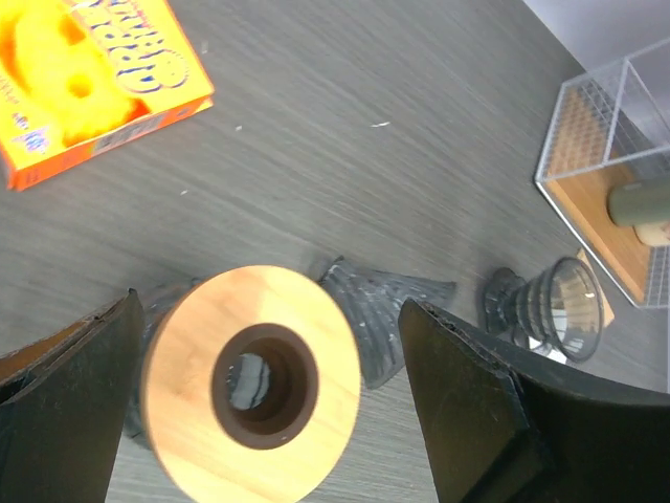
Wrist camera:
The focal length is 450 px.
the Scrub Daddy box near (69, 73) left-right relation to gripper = left
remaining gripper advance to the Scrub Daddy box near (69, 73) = 162mm
